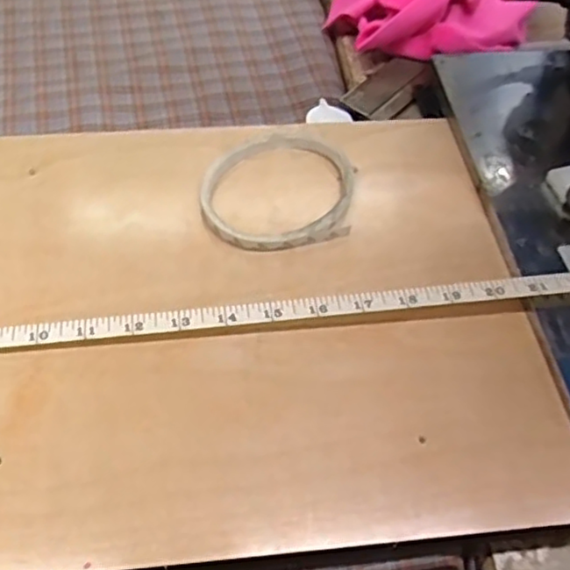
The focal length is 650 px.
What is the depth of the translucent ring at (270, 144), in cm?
41.6
